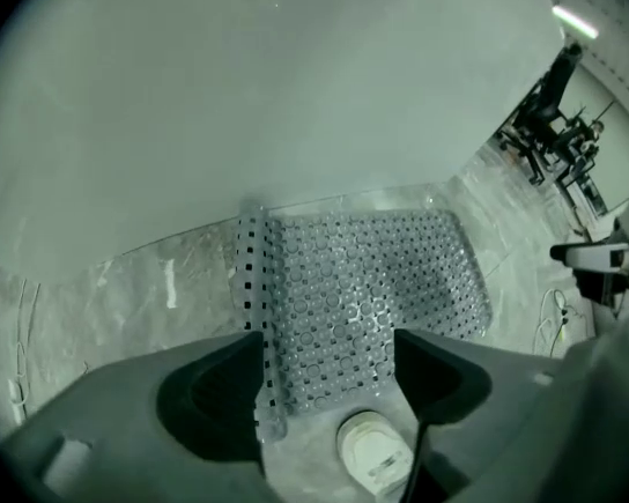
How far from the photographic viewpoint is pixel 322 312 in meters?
0.288

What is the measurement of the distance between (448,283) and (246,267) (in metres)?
0.412

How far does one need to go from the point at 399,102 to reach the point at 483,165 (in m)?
0.874

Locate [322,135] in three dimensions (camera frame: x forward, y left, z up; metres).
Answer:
(0.243, -0.009, 0.180)

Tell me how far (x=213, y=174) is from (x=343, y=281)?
28.3 centimetres

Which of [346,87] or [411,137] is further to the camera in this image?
[411,137]

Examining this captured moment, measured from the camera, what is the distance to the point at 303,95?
0.178 m

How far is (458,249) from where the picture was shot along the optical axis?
14.54 inches

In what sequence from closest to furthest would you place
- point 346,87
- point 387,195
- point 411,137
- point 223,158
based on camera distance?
1. point 346,87
2. point 223,158
3. point 411,137
4. point 387,195

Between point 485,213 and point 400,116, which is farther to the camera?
point 485,213

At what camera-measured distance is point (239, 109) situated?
6.78 inches

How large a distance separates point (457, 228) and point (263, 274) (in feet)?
1.627

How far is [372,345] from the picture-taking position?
0.890ft

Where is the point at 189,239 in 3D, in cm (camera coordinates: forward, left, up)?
(32.1, 25.6, 2.2)

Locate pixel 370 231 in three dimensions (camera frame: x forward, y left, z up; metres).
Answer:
(0.358, -0.119, 0.042)

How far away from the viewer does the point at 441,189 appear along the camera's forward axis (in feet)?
1.538

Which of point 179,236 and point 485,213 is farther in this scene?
point 485,213

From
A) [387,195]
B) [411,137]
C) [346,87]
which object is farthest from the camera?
[387,195]

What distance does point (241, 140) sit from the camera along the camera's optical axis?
0.212 metres

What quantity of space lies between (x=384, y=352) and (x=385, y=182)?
38.2 cm

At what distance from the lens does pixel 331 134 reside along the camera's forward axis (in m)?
0.244

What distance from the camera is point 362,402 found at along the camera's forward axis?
237 millimetres

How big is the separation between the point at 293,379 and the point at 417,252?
35.0cm
